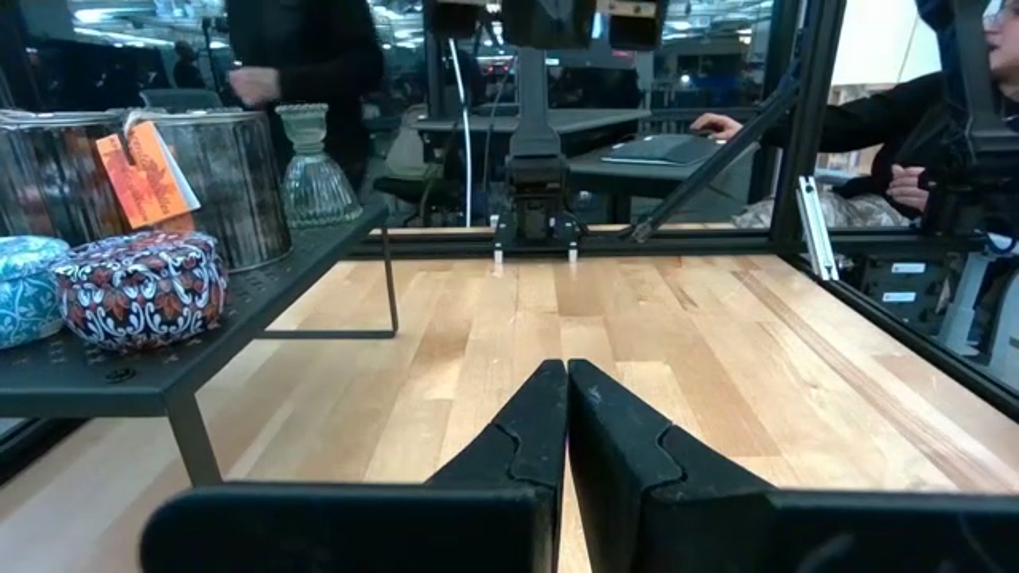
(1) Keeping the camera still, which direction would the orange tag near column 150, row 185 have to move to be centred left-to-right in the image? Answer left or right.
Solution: right
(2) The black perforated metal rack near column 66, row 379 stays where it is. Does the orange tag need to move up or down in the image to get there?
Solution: down
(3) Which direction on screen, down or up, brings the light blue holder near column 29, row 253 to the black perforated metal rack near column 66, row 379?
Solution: down
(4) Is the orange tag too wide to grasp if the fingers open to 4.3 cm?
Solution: No
